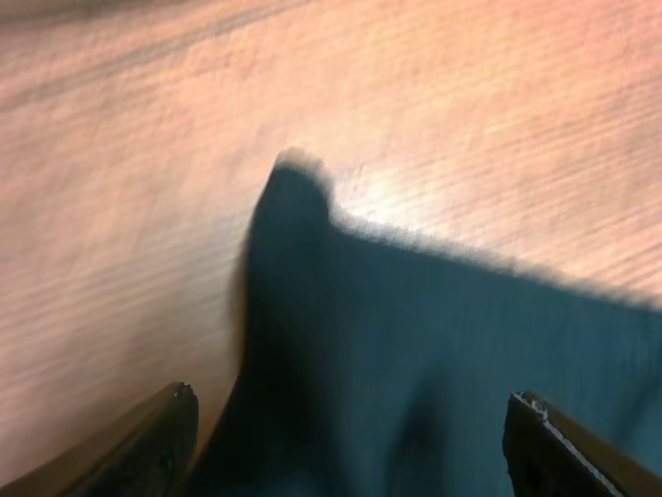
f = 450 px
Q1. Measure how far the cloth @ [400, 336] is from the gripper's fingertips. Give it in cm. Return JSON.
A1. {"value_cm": 4.9}

